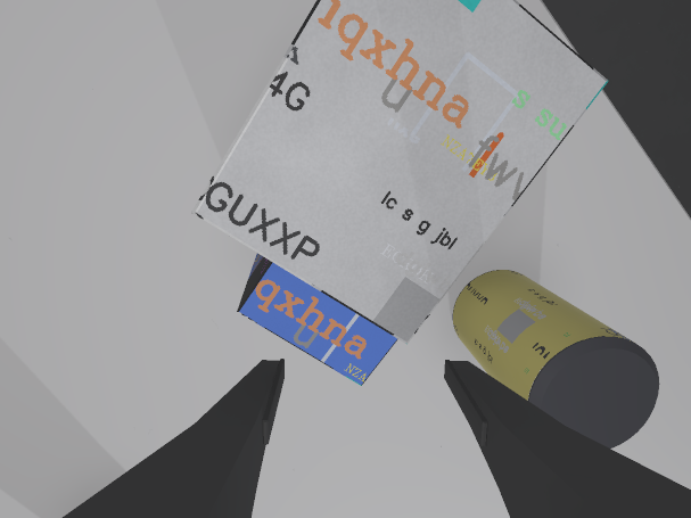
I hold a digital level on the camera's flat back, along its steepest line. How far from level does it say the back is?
16 degrees

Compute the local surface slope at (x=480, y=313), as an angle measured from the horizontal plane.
90 degrees

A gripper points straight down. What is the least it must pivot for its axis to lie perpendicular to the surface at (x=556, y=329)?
90 degrees

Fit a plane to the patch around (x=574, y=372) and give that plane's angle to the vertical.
90 degrees

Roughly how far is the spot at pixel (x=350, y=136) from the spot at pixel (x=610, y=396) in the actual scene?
19.6 centimeters

